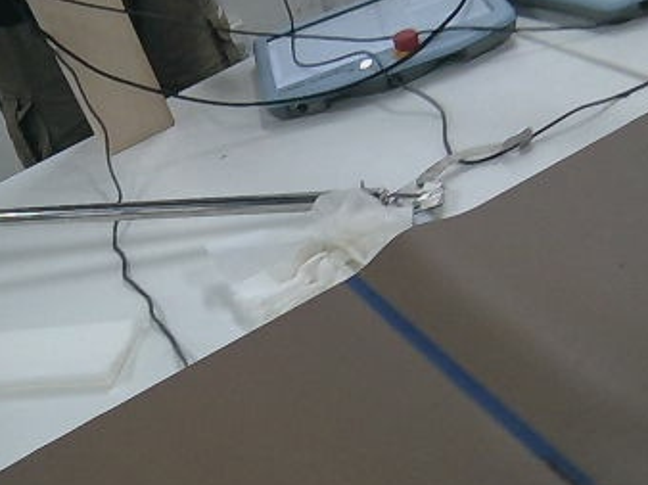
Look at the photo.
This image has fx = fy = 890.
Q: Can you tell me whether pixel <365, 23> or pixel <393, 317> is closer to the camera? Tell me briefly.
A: Pretty sure it's pixel <393, 317>.
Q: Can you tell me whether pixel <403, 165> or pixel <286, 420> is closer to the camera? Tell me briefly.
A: Pretty sure it's pixel <286, 420>.
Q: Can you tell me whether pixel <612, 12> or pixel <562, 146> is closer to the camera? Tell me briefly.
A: Pretty sure it's pixel <562, 146>.
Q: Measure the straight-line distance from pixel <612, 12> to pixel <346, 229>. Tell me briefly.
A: That's roughly 40.8 cm.
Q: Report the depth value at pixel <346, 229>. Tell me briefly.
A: 75.8 cm or so.
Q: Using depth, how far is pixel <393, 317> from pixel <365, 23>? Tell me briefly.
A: Straight line: 64.2 cm.
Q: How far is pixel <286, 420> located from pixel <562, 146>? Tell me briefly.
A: It comes to 44.8 cm.
